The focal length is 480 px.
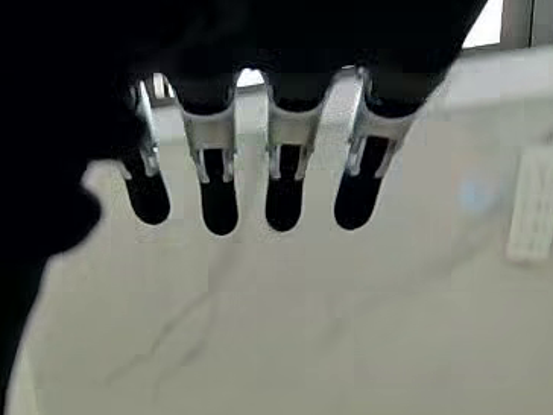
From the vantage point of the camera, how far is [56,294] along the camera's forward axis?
1.651 meters

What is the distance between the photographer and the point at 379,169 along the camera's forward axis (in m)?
0.157

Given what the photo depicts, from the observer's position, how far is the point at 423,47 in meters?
0.086

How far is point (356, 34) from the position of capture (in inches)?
3.22

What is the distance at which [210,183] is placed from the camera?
0.164m

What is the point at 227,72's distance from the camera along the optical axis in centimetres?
8.5

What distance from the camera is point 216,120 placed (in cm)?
12.6
